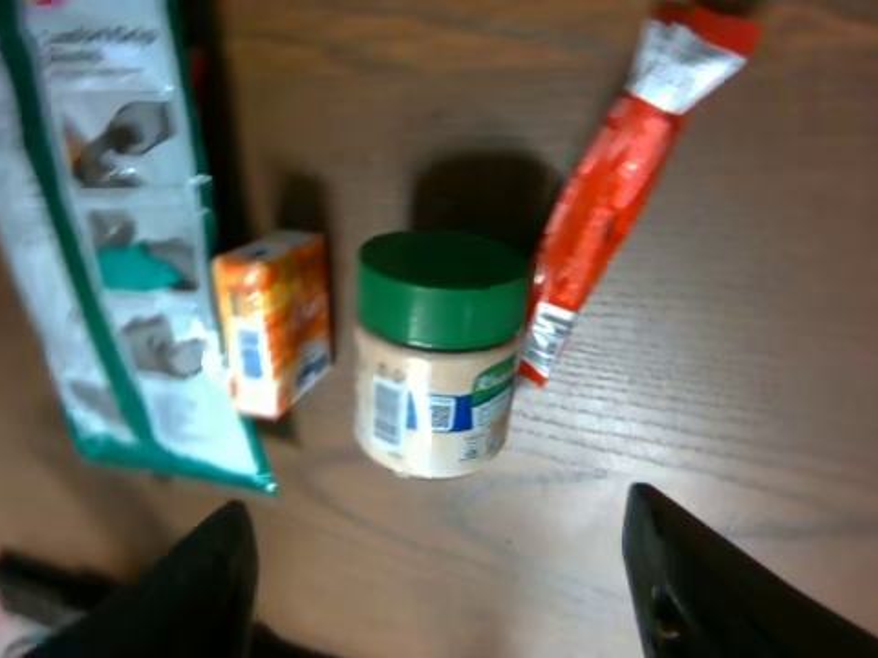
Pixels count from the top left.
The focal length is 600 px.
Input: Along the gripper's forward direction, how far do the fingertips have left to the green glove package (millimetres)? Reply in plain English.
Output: Measured along the approach axis, the fingertips are short of the green glove package by 188 millimetres.
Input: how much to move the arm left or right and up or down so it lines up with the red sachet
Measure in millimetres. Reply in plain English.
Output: To line the gripper up with the red sachet, it should move 66 millimetres right and 30 millimetres up.
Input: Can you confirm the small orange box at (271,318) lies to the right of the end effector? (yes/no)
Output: no
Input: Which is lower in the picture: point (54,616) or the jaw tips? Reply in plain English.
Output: Point (54,616) is lower in the picture.
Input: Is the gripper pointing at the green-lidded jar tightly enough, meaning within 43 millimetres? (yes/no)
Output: yes
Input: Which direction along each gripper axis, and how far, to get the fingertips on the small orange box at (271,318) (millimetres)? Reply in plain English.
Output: In the end effector's frame, the offset from the fingertips to the small orange box at (271,318) is 66 millimetres left, 30 millimetres down and 157 millimetres forward.
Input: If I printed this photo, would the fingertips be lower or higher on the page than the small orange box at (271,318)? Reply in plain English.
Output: The fingertips are lower in the photo.
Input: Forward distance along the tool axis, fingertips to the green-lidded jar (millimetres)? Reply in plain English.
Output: The gripper's remaining advance to be level with the green-lidded jar is 114 millimetres.
